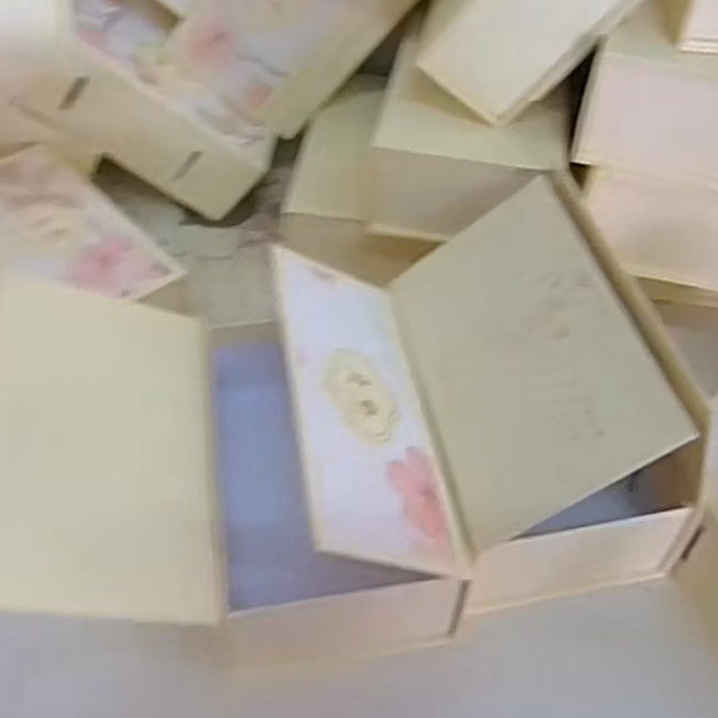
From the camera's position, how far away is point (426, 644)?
1.205ft

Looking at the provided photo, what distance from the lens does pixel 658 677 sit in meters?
0.370

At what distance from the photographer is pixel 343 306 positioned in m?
0.400

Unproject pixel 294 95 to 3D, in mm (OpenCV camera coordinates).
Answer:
(-42, -173, 524)

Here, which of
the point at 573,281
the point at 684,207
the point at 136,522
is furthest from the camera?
the point at 684,207

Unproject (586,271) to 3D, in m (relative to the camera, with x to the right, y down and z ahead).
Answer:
(0.101, -0.039, 0.360)

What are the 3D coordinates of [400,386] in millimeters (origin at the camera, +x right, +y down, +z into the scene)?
(19, 12, 381)

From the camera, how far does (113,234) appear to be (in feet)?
1.496

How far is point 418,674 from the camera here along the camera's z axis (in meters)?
0.363

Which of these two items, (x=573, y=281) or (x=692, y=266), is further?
(x=692, y=266)

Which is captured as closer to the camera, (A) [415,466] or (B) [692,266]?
(A) [415,466]

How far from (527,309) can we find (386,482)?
0.345 ft

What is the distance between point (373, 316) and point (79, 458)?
0.154m

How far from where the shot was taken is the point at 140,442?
0.356 m

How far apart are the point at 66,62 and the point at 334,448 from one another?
31.1 cm

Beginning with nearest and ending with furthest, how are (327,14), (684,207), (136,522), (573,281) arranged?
(136,522)
(573,281)
(684,207)
(327,14)

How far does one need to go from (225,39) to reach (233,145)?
65 mm

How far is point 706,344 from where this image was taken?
51.2 centimetres

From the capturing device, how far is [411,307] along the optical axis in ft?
1.355

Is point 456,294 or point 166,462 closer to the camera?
point 166,462

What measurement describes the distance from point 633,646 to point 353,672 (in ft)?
0.420

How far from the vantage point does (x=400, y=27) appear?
489 mm

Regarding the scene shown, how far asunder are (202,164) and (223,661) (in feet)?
1.027
